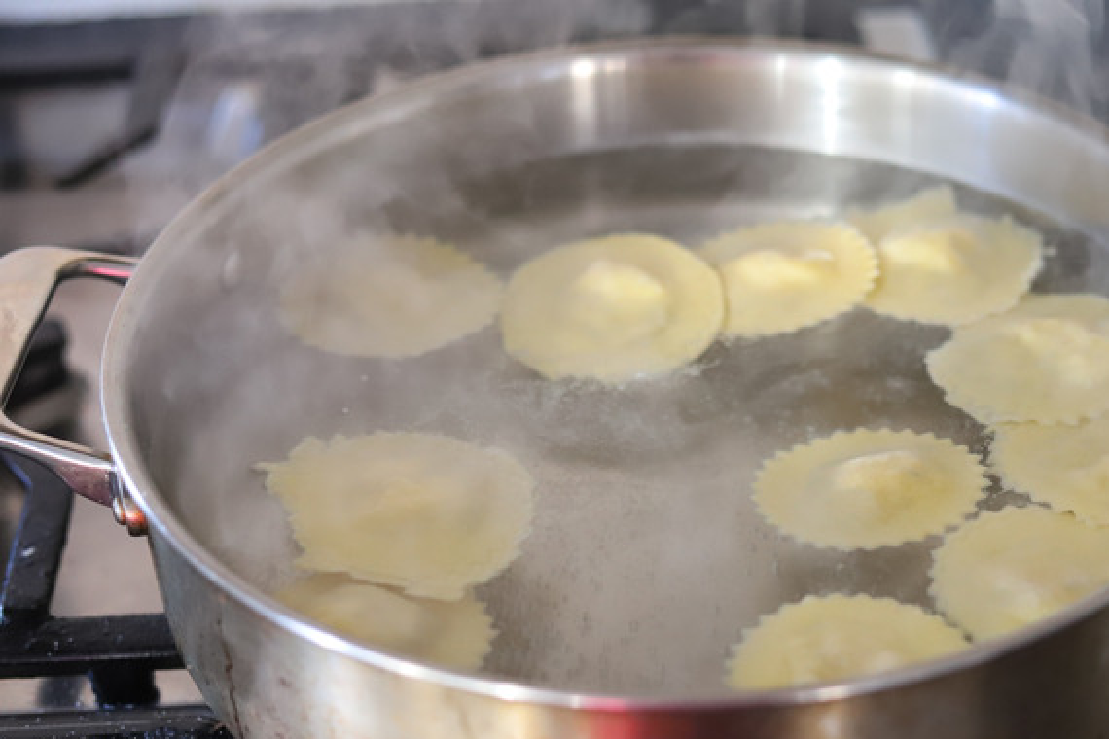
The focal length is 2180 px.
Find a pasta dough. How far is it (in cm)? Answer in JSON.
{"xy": [405, 508], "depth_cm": 57.1}
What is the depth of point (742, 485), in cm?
58.8
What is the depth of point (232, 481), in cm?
58.3
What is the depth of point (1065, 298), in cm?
65.3
